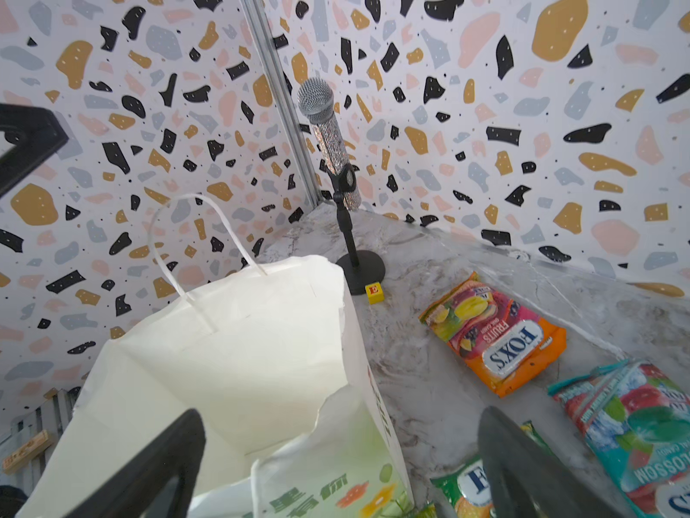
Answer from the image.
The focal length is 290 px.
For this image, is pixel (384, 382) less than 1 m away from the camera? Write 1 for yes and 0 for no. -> 1
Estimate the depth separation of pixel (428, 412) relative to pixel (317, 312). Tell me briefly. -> Just about 0.119 m.
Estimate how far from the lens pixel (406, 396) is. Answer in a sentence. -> It's roughly 0.413 m from the lens.
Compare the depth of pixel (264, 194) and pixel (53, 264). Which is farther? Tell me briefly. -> Pixel (264, 194).
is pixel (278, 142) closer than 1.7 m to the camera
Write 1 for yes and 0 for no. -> 1
